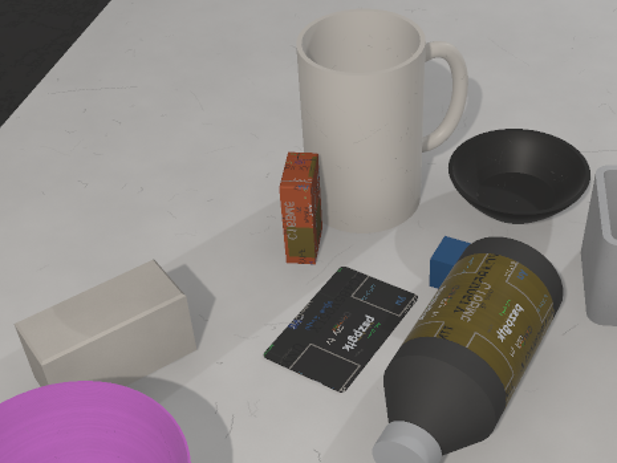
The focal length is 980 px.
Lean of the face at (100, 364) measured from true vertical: 0 deg
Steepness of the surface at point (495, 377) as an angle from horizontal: 53 deg
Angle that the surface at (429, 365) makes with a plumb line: 57 deg
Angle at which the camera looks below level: 41 deg
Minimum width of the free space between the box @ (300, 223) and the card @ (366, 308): 1.4 cm
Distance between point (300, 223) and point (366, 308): 6.4 cm
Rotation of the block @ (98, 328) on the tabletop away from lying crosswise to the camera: 34 deg
